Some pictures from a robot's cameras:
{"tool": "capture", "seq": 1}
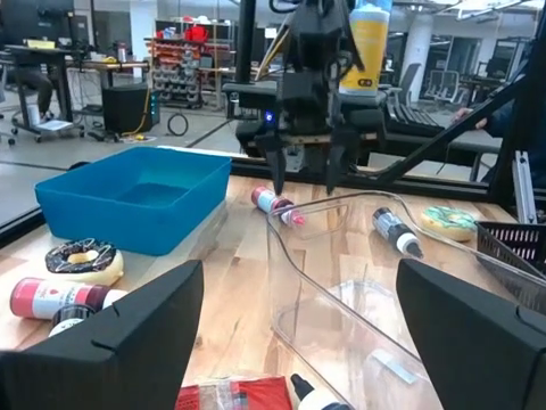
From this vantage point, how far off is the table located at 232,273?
1.4 ft
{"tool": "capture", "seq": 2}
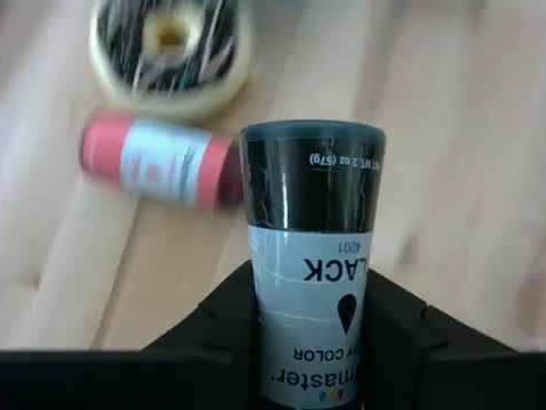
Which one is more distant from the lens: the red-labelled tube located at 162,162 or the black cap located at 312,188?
the red-labelled tube
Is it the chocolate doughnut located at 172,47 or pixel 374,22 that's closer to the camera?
the chocolate doughnut located at 172,47
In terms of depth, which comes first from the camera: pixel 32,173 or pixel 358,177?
pixel 358,177
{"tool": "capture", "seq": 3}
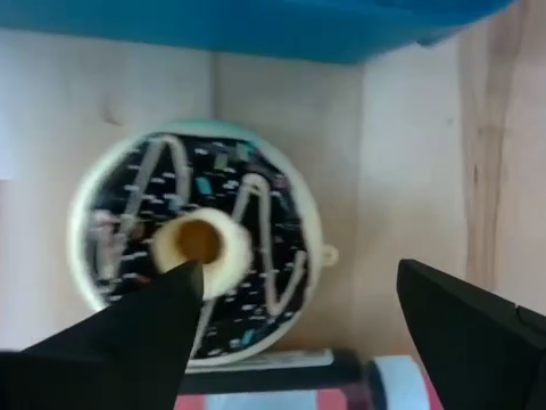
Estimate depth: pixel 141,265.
0.4 ft
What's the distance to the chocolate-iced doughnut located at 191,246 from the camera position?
0.4 ft
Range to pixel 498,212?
0.5 ft
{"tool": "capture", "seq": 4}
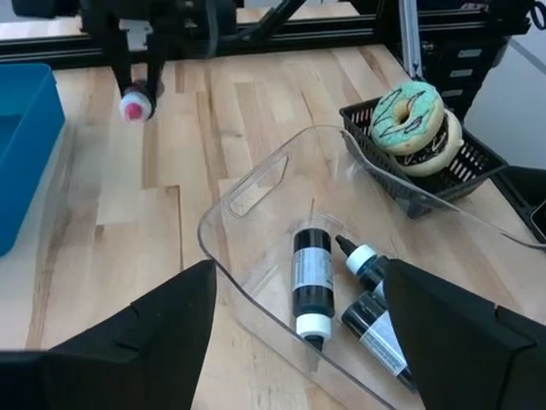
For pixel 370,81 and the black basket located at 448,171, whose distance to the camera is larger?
pixel 370,81
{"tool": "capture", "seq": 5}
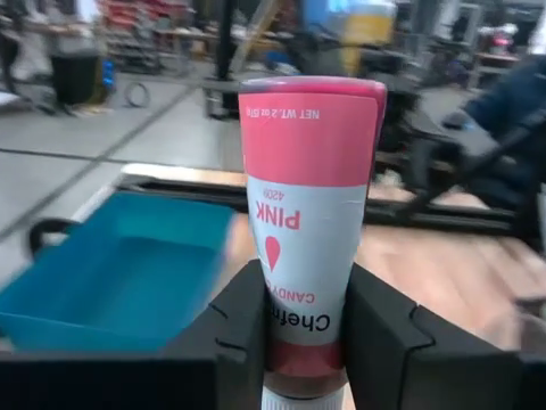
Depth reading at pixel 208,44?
16.1 ft
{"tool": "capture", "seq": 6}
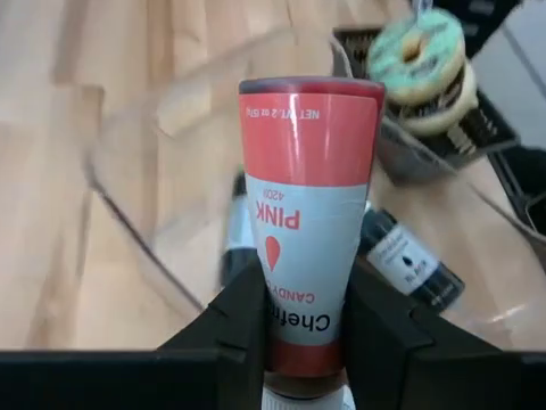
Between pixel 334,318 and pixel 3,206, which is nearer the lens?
pixel 334,318
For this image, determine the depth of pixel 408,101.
1.0 ft
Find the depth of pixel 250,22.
1.3 ft
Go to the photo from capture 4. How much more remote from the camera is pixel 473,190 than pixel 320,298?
0.4 ft
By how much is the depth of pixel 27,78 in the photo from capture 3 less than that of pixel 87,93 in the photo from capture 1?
15.2 ft
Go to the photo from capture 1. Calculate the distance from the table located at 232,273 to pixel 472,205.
1.7 ft
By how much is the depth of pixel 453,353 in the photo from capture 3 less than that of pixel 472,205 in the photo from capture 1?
2.1 ft
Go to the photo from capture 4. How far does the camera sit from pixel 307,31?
2.1 ft
